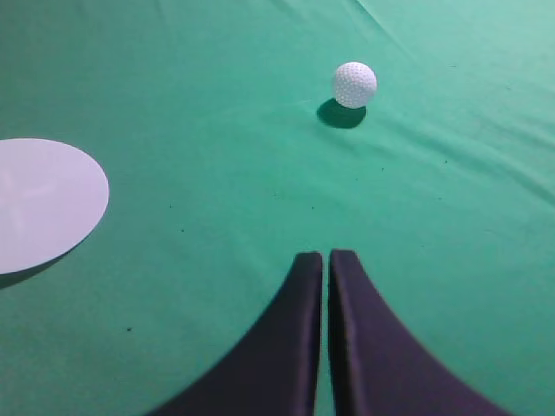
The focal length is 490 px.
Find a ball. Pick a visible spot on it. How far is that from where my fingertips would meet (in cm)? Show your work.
Where the fingertips would meet: at (329, 289), depth ≈ 12.0 cm
Ball: at (354, 81), depth ≈ 41.1 cm
Ahead = object depth - fingertip depth = 41.1 - 12.0 = 29.1 cm
Right of the fingertips ≈ 2.6 cm
Down from the fingertips ≈ -9.7 cm
Distance = sqrt(ahead^2 + right^2 + down^2) = sqrt(29.1^2 + 2.6^2 + (-9.7)^2) = 30.8 cm
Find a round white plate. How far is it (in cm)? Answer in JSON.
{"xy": [54, 188], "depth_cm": 34.4}
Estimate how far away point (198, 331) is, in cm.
28.2
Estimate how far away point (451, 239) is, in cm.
34.0
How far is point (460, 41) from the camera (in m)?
0.531
